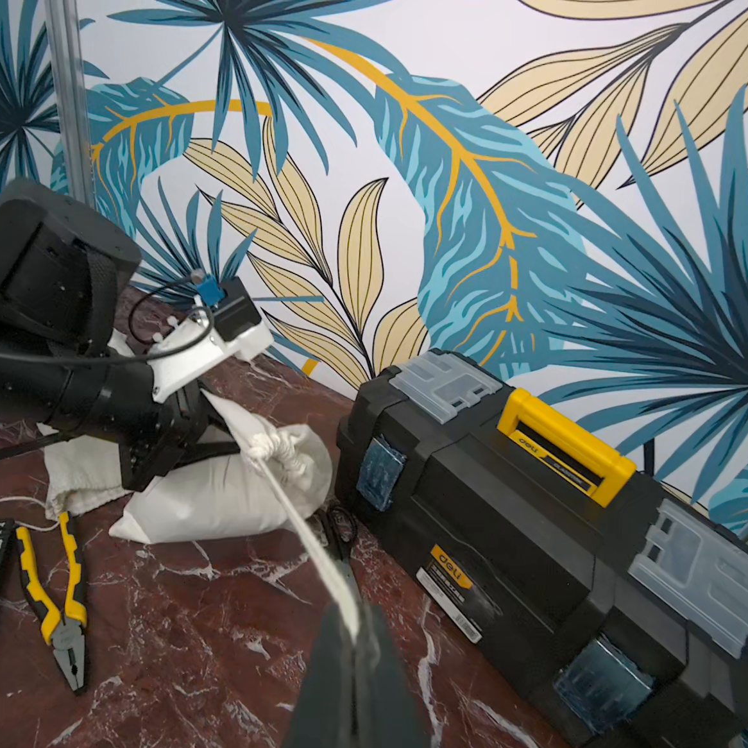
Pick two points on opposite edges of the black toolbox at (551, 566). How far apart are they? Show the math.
True size ≈ 24.9 cm
Edge pixels: (471, 641), (649, 477)
Size in the image = √((649 − 471)² + (641 − 477)²) = 242 px
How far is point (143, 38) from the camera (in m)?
0.67
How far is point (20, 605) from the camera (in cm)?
40.8
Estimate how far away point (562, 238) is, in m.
0.55
